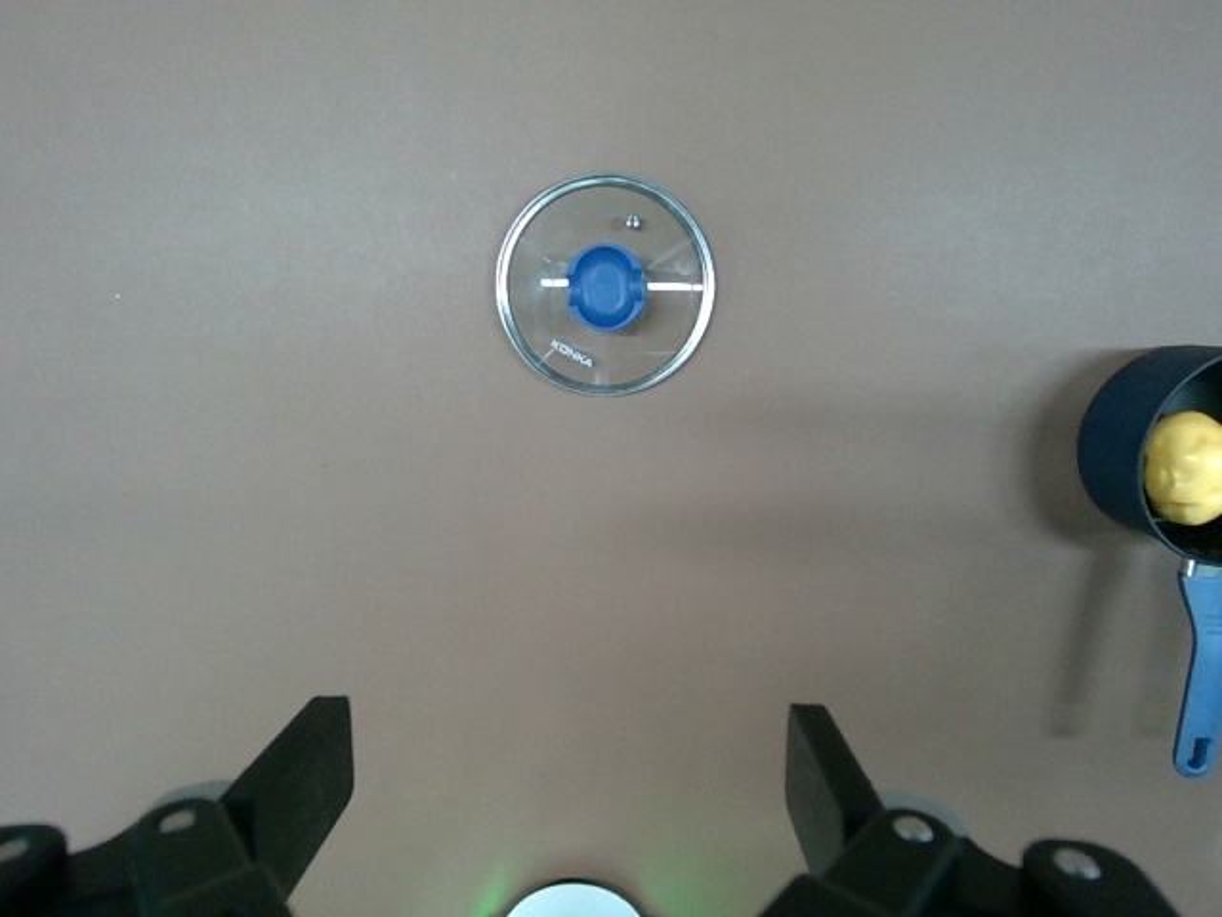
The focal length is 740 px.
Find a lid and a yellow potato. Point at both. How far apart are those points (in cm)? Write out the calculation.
Lid: at (604, 266), depth ≈ 53.9 cm
Yellow potato: at (1180, 478), depth ≈ 55.6 cm
Gap across the image ≈ 46.4 cm
Depth gap = 55.6 − 53.9 = 1.7 cm
Total distance = √(gap across the image² + depth gap²) = √(46.4² + 1.7²) = 46.4 cm
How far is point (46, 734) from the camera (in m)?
0.670
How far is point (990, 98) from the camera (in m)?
0.569
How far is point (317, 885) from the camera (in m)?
0.710
